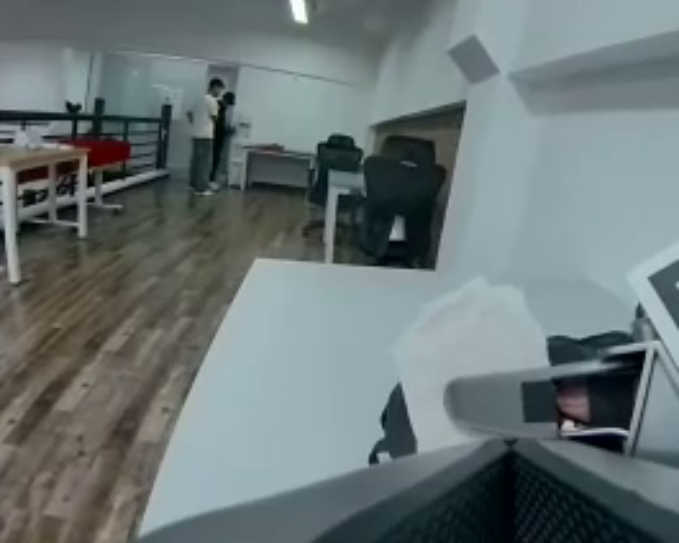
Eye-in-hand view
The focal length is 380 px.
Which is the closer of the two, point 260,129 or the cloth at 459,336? The cloth at 459,336
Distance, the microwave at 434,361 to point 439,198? Not visible
